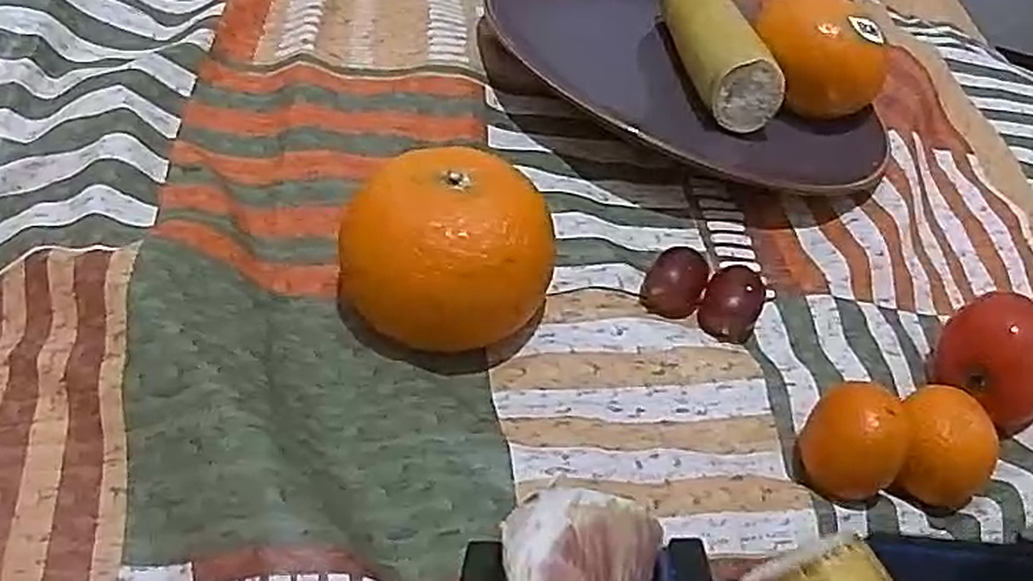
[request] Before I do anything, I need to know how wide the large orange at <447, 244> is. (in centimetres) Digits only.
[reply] 6.0
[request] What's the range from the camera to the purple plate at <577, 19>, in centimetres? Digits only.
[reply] 37.2
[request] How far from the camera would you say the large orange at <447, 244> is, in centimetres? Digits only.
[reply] 22.2
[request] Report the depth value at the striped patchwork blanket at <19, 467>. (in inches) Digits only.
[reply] 7.1
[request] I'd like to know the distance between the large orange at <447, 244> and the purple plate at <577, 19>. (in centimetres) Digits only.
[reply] 19.8
